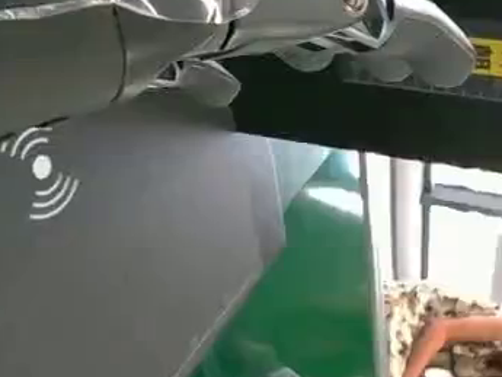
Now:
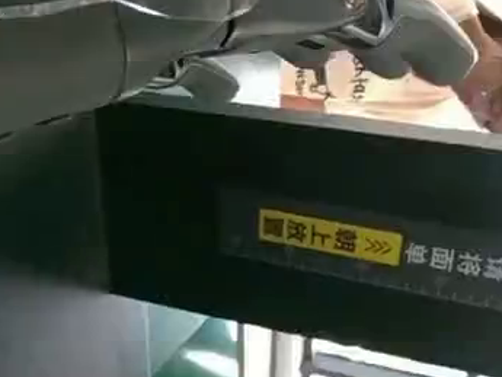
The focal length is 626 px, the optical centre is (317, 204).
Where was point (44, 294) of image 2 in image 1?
[174, 136]
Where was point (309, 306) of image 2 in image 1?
[440, 131]
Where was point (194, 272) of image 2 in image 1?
[317, 105]
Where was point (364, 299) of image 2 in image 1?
[501, 120]
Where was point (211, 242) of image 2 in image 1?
[333, 71]
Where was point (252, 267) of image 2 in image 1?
[377, 94]
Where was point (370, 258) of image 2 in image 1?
out of view
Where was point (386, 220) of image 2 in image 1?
out of view
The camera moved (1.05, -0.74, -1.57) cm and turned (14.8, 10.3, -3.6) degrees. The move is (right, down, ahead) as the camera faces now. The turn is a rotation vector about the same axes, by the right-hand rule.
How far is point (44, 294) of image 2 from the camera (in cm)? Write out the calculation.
In image 1: (174, 136)
Lens distortion: small
Corrected for the turn = (174, 136) rotated by (-14.8, -10.3, 3.6) degrees = (48, 287)
Shift in y = 287 - 294 = -7 px, too small to triangulate
Depth by eye ≈ 40.3 cm
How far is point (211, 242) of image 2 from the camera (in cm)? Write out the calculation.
In image 1: (333, 71)
Lens distortion: small
Corrected for the turn = (333, 71) rotated by (-14.8, -10.3, 3.6) degrees = (223, 232)
Shift in x = 223 - 211 = 12 px
Pixels from centre = 223 - 317 = -94 px
Depth = (focal length × move right - pixels from centre × move ahead) / shift = (626 × 1.05 - (-94) × (-1.57)) / 12 = (657.3 - 147.58) / 12 = 509.72 / 12 = 42.5 cm
